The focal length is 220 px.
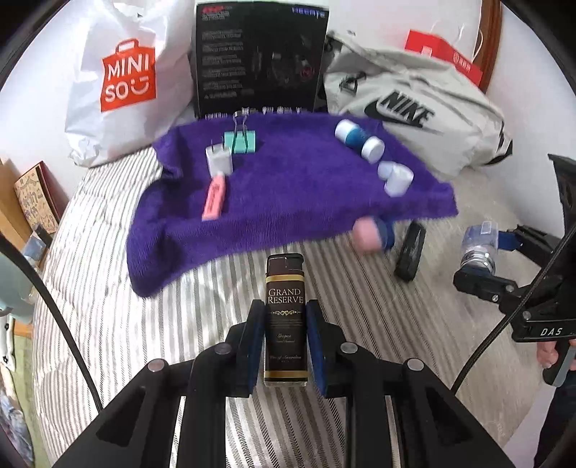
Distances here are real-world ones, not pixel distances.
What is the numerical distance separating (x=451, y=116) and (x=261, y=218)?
0.368m

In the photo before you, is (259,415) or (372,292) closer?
(259,415)

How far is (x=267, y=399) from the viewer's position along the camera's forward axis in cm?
12.3

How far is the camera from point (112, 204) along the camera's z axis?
21.2 centimetres

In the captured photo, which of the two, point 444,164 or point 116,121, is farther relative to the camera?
point 444,164

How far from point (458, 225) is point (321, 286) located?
236 millimetres

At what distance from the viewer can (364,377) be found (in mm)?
63

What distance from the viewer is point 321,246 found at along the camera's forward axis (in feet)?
0.655

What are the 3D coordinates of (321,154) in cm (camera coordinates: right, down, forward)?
(5.0, -13.2, 28.4)

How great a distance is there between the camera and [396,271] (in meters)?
0.186

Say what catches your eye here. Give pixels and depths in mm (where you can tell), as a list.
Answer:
- dark lighter (285, 317): 119 mm
- purple towel (288, 202)
- striped bed (119, 324): 138 mm
- black box (261, 58)
- white charger plug (219, 158): 219 mm

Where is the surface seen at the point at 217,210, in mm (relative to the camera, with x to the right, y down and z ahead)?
(-61, -36, 192)

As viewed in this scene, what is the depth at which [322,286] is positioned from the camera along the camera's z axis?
17.7 centimetres

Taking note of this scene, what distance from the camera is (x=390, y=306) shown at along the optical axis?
170 millimetres

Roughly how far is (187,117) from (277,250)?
0.296 metres

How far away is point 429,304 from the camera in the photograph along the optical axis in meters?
0.172

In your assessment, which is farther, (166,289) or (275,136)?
(275,136)

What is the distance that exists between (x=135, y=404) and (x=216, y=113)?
40.4 centimetres
